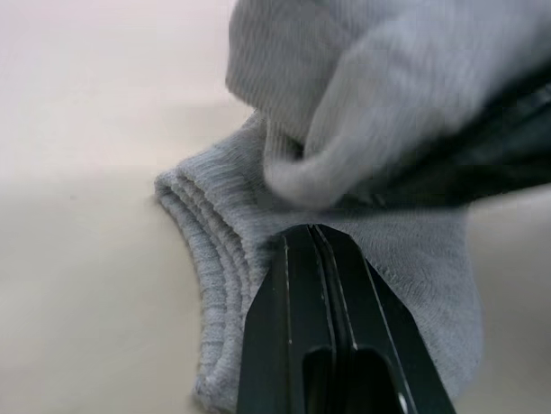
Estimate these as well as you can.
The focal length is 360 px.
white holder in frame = No.
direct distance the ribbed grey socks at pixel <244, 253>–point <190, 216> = 2.1 centimeters.
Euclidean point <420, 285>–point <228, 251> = 5.2 centimeters.
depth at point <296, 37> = 6.4 centimeters.
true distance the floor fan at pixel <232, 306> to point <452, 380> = Not in frame.
